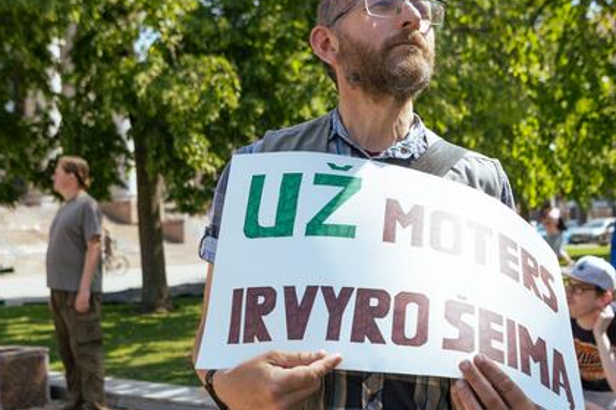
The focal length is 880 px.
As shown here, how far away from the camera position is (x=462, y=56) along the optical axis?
39.3 feet

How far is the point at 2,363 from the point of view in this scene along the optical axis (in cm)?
830

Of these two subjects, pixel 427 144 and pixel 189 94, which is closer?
pixel 427 144

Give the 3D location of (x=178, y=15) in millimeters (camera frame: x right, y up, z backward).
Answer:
(-1887, 2780, -13253)

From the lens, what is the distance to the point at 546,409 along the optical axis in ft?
5.14

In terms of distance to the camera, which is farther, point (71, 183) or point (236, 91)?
point (236, 91)

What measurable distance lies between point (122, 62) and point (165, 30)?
2.52 ft

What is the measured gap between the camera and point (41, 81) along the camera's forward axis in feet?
48.3

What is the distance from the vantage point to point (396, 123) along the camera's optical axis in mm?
1894

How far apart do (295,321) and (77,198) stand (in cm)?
610

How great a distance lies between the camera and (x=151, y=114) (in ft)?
42.0

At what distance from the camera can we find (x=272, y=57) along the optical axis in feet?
47.1

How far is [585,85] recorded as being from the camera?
45.1ft

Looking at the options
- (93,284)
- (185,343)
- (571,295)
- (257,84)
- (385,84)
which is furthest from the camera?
(257,84)

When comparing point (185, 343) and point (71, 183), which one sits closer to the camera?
point (71, 183)

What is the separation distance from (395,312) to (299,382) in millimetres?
221

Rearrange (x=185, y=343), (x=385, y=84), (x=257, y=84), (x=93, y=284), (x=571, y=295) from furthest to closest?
(x=257, y=84) → (x=185, y=343) → (x=93, y=284) → (x=571, y=295) → (x=385, y=84)

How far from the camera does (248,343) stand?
5.25ft

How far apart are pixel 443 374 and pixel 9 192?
15.1 meters

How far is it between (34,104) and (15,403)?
841 centimetres

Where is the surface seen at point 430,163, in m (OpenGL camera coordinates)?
(0.26, 0.09, -1.85)

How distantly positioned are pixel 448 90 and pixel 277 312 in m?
10.2

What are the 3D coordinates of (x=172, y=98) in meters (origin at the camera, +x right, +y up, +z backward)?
(-1.86, 1.46, -12.43)
